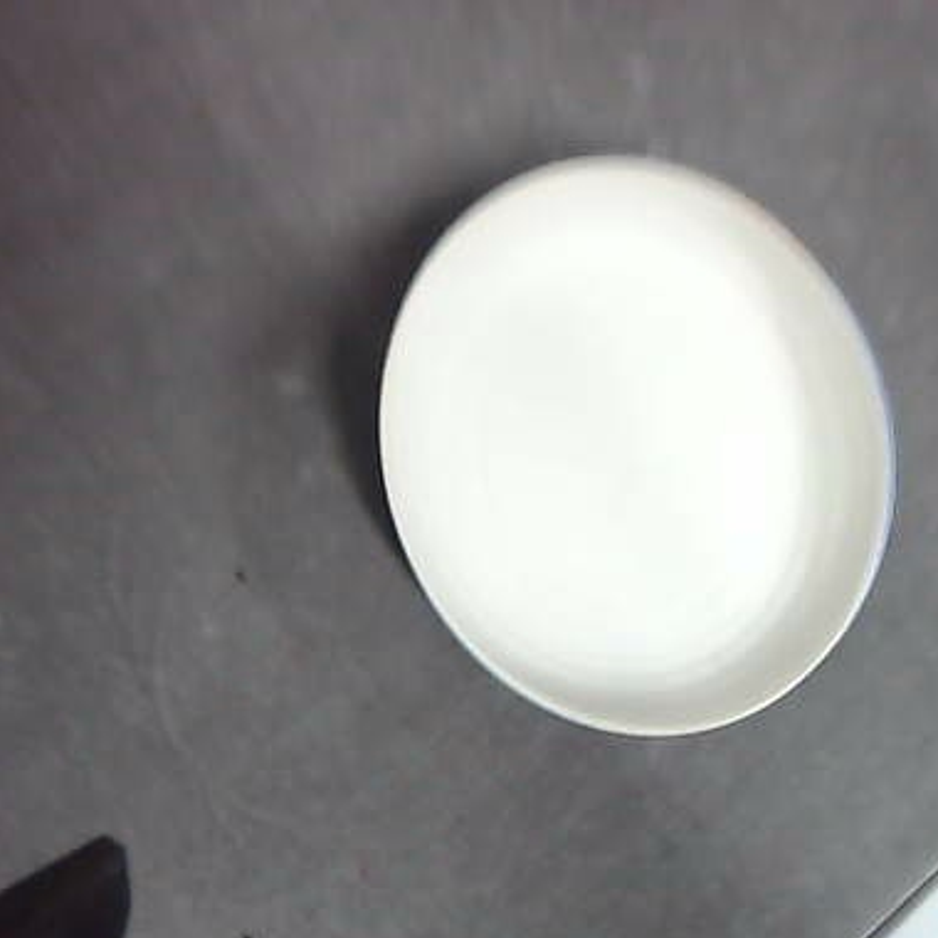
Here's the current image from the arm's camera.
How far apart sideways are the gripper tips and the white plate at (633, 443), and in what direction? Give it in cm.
Right: 3.2 cm.
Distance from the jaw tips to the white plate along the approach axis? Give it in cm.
~31.4 cm.
